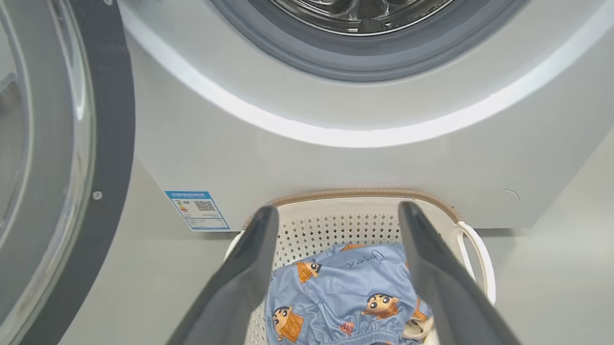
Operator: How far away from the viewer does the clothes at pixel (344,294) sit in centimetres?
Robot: 39.4
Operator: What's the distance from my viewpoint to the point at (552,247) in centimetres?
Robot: 49.4
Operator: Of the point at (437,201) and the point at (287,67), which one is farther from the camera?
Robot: point at (437,201)
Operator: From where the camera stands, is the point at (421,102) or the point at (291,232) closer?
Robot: point at (421,102)
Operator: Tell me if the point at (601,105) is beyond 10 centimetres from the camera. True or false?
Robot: true
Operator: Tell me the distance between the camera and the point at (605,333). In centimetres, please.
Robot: 40.2
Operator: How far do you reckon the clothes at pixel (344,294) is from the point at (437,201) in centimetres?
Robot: 16.7
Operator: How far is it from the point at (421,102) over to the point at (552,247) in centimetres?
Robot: 37.9
